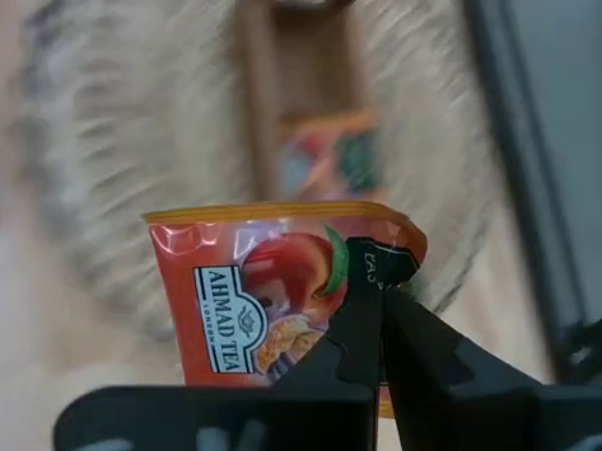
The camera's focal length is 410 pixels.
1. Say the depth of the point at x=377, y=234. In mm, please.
Roughly 106 mm.
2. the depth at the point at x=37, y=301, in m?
The point at x=37, y=301 sits about 0.238 m away.
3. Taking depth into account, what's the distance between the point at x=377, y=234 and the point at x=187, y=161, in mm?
Roughly 198 mm in a straight line.
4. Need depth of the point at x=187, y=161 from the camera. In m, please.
It's 0.275 m away.
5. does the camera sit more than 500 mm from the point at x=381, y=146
No
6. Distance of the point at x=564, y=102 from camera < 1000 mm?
No
